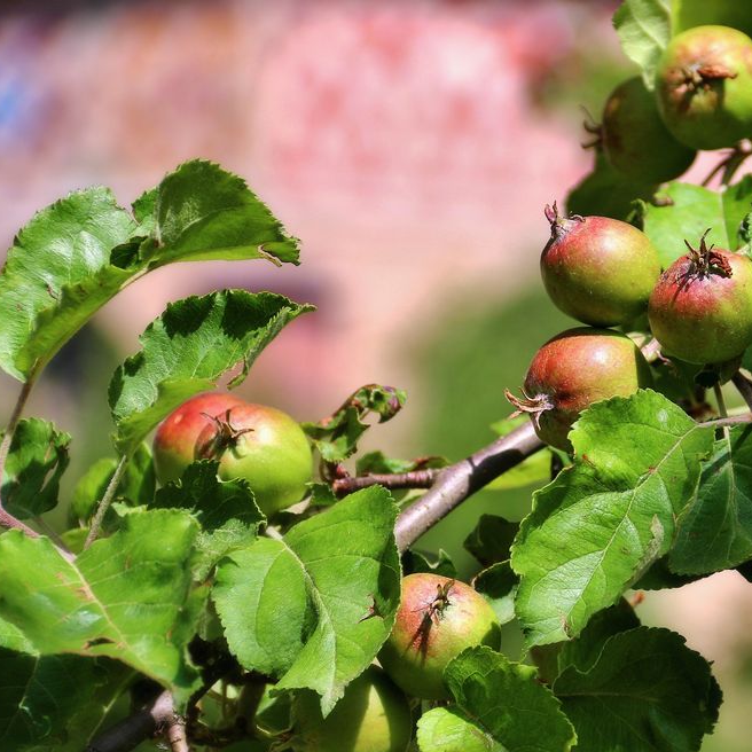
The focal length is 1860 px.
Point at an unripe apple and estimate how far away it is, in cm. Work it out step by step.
Position in the image: (578, 378)
Edge pixels: (526, 412), (633, 342)
Size in the image = sqrt((633 - 526)**2 + (412 - 342)**2) = 128 px
Physical size ~ 3.6 cm
Distance = focal length * physical size / size in the image = 1860 * 3.6 / 128 = 52.3 cm
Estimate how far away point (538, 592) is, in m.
0.481
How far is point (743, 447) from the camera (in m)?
0.513
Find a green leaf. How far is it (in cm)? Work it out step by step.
Position in the image: (606, 511)
Edge pixels: (529, 644), (673, 404)
Size in the image = sqrt((673 - 529)**2 + (644 - 404)**2) = 280 px
Physical size ~ 7.4 cm
Distance = focal length * physical size / size in the image = 1860 * 7.4 / 280 = 49.2 cm
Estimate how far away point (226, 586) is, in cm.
49.4
